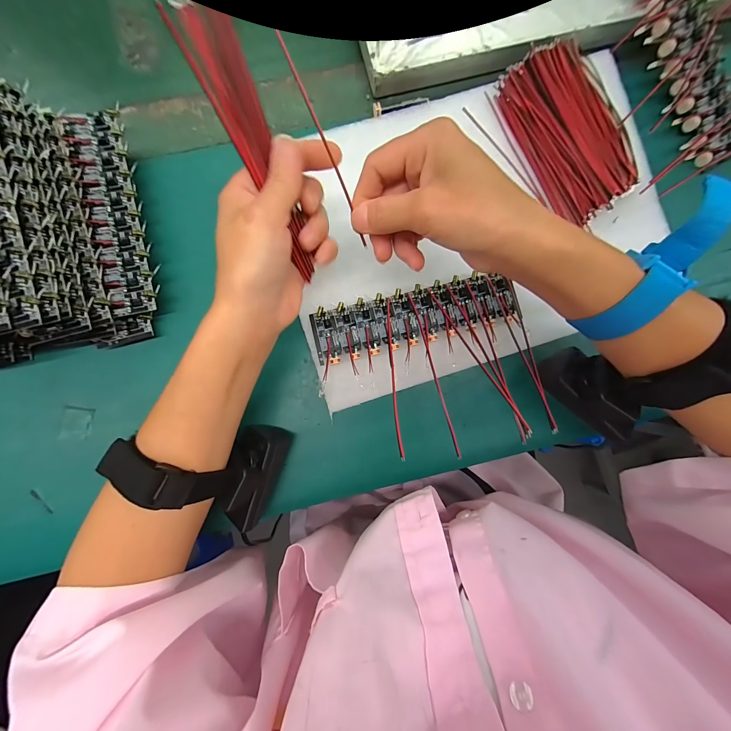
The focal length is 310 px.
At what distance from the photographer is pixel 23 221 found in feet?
0.641

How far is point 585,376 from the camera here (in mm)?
199

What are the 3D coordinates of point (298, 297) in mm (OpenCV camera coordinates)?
(-44, -44, 199)

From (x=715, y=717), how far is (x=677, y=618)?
40 millimetres

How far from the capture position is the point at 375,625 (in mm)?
163

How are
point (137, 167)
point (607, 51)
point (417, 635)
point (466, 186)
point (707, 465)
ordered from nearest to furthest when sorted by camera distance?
point (466, 186)
point (417, 635)
point (707, 465)
point (137, 167)
point (607, 51)

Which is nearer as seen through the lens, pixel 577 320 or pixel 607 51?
pixel 577 320

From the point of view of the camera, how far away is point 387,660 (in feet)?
0.496

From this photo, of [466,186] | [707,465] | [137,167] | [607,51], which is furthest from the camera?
[607,51]

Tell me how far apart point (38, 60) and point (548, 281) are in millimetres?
453

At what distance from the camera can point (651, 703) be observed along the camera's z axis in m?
0.131

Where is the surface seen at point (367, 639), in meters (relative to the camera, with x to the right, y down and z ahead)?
(0.001, 0.141, 0.158)

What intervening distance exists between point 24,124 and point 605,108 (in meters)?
0.424

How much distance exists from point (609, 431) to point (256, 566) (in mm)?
275

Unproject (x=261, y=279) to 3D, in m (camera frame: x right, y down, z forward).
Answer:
(-0.055, -0.045, 0.161)

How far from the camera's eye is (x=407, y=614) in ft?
0.558

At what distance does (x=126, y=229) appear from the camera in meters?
0.233

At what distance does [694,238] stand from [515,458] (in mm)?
347

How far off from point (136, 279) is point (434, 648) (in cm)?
30.7

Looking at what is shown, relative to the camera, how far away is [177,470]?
176mm

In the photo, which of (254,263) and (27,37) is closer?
(254,263)

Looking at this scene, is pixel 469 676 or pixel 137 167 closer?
pixel 469 676

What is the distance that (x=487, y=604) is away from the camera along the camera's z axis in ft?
0.573
